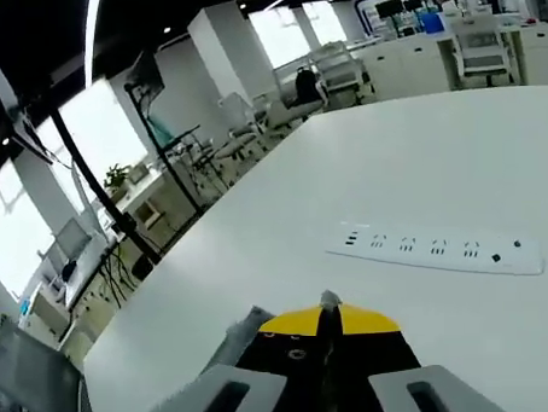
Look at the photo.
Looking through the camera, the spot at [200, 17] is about 11.2 feet away.
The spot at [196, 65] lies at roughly 14.5 feet from the camera.
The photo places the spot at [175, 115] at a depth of 14.2 feet.
